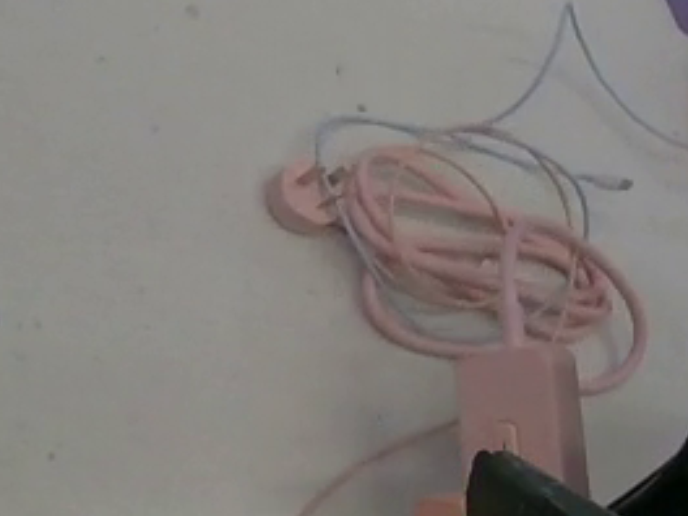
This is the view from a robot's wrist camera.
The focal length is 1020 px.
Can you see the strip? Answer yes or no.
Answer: yes
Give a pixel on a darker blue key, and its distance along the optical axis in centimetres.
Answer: can't see any darker blue key
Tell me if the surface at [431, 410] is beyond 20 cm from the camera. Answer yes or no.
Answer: yes
